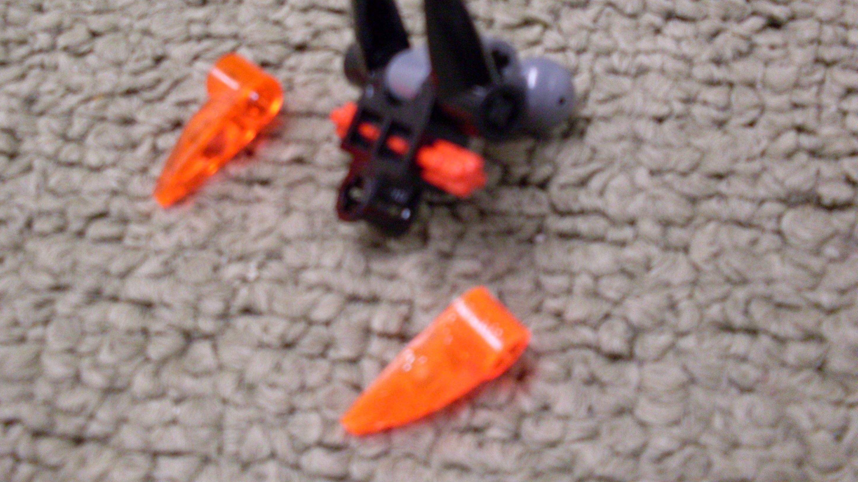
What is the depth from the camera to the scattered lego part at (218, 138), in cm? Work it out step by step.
Edges: (257, 65), (162, 206)
Physical size across the view ≈ 2.4 cm
Size in pixels = √((257 - 162)² + (206 - 65)²) = 170 px
Focal length ≈ 1050 px
Distance = focal length · physical size / size in pixels = 1050 · 2.4 / 170 = 14.8 cm
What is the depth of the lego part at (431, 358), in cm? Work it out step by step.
Edges: (351, 433), (494, 296)
Physical size across the view ≈ 2.5 cm
Size in pixels = √((494 - 351)² + (433 - 296)²) = 198 px
Distance = focal length · physical size / size in pixels = 1050 · 2.5 / 198 = 13.3 cm
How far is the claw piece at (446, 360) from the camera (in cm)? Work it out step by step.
Edges: (353, 434), (496, 297)
Physical size across the view ≈ 2.4 cm
Size in pixels = √((496 - 353)² + (434 - 297)²) = 198 px
Distance = focal length · physical size / size in pixels = 1050 · 2.4 / 198 = 12.7 cm
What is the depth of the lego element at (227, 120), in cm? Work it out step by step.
Edges: (239, 54), (163, 206)
Physical size across the view ≈ 2.4 cm
Size in pixels = √((239 - 163)² + (206 - 54)²) = 170 px
Distance = focal length · physical size / size in pixels = 1050 · 2.4 / 170 = 14.8 cm
